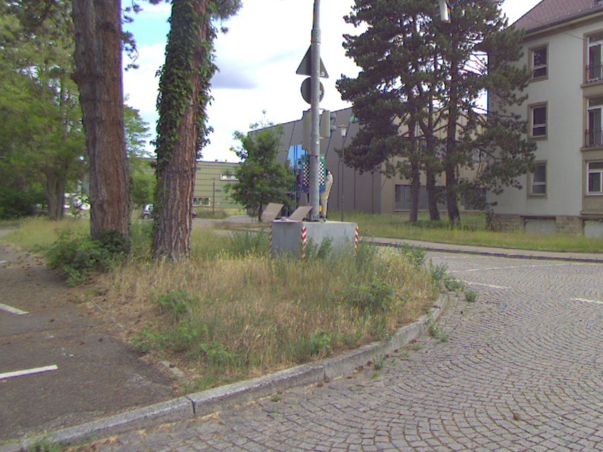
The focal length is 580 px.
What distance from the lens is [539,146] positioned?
34746 mm

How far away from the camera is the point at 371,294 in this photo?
25.0ft

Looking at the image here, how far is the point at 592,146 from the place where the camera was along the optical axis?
31.6 metres

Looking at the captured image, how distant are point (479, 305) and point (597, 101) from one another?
91.4ft

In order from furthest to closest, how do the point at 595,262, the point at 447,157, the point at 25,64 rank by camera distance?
the point at 25,64
the point at 447,157
the point at 595,262

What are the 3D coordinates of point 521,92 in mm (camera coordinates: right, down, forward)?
(12171, -7103, 31214)

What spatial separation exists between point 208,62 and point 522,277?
7.38 metres

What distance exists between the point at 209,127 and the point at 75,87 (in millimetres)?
2502

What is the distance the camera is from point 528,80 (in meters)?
35.3

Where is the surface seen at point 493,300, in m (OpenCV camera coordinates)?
(3.10, 1.15, 9.27)

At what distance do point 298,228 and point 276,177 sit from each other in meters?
27.9

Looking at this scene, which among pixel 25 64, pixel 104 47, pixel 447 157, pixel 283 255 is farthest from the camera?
pixel 25 64

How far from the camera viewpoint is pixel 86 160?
11.0m

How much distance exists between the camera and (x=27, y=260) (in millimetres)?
12246

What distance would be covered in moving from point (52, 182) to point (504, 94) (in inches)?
1396

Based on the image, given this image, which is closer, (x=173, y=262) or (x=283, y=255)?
(x=283, y=255)

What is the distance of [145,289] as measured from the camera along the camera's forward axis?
8254mm

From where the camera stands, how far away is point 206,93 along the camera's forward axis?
11.2 metres

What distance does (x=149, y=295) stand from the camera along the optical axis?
7172 millimetres

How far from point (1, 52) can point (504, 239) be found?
33089 millimetres

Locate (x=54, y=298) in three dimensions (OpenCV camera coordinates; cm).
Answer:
(-334, 93, 827)

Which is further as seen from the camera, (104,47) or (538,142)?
(538,142)
